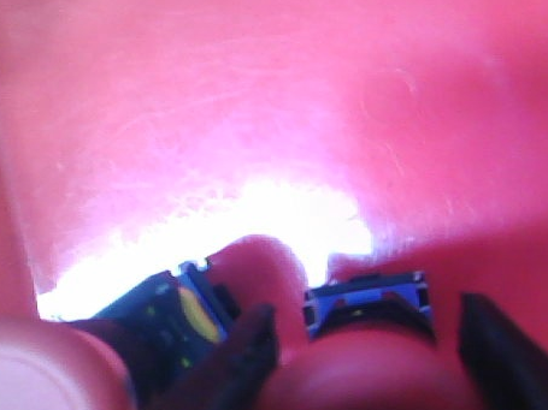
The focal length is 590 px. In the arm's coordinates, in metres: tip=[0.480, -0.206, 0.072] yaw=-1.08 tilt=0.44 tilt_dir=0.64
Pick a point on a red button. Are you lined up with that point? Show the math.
Red button: at (367, 391)
Where the gripper would land: (378, 345)
Error right in the picture ≈ 0.001 m
Error up in the picture ≈ 0.000 m
Picture right, in the arm's axes = (cos(yaw), sin(yaw)) = (cos(-1.08), sin(-1.08)) = (0.471, -0.882)
Picture up, in the arm's axes = (-sin(yaw), cos(yaw)) = (0.882, 0.471)
Move = error right × picture right + error up × picture up = 0.001 × (0.471, -0.882) + 0.000 × (0.882, 0.471) = (0.000, -0.001) m
New position = tip + move = (0.480, -0.206) + (0.000, -0.001) = (0.480, -0.207) m
Length of the move = √(0.000² + (-0.001)²) = 0.001 m
Lined up (within 0.02 m)? 0.001 < 0.02, so yes
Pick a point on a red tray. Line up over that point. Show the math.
Red tray: at (464, 89)
Where the gripper would land: (378, 345)
Error right in the picture ≈ 0.023 m
Error up in the picture ≈ 0.059 m
Picture right, in the arm's axes = (cos(yaw), sin(yaw)) = (cos(-1.08), sin(-1.08)) = (0.471, -0.882)
Picture up, in the arm's axes = (-sin(yaw), cos(yaw)) = (0.882, 0.471)
Move = error right × picture right + error up × picture up = 0.023 × (0.471, -0.882) + 0.059 × (0.882, 0.471) = (0.063, 0.008) m
New position = tip + move = (0.480, -0.206) + (0.063, 0.008) = (0.543, -0.198) m
Length of the move = √(0.063² + 0.008²) = 0.064 m
Lined up before moving (within 0.02 m)? 0.064 ≥ 0.02, so no
